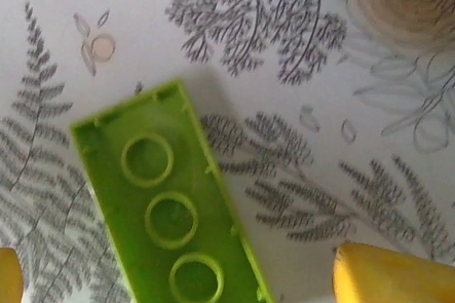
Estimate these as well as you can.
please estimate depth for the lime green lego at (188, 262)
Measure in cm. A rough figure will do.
10 centimetres
